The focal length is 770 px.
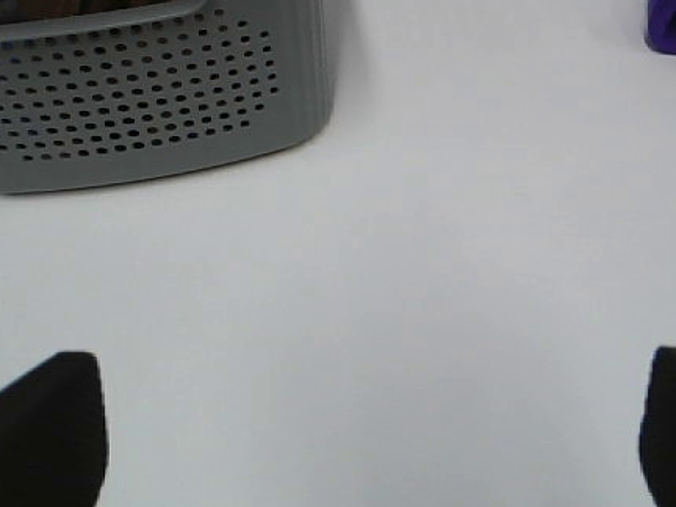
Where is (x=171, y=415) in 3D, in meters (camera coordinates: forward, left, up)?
(0.391, 0.081, -0.079)

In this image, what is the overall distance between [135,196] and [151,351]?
109 mm

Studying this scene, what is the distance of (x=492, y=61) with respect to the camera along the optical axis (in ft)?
1.710

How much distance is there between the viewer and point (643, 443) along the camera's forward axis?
123mm

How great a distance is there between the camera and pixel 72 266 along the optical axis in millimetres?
447

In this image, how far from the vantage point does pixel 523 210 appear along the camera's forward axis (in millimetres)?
447

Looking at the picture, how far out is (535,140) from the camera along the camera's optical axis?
0.477 meters

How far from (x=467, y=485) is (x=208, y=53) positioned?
0.248 metres

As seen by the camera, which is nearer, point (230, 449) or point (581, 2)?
point (230, 449)

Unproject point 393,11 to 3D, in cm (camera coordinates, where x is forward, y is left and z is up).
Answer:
(55.9, -4.1, 17.8)

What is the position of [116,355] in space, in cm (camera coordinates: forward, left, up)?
(41.2, 11.4, -5.3)

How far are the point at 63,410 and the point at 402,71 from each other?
447 mm

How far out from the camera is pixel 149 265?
0.444 meters

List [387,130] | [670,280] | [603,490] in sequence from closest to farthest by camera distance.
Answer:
[603,490], [670,280], [387,130]

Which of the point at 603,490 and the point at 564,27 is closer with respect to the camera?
the point at 603,490

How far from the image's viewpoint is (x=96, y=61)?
393 millimetres

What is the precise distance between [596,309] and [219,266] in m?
0.207

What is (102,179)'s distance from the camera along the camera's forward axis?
468 mm

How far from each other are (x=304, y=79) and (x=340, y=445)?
0.202 m

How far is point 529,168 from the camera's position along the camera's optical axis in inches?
18.31

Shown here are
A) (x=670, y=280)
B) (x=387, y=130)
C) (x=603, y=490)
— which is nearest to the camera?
(x=603, y=490)

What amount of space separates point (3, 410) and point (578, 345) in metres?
0.339
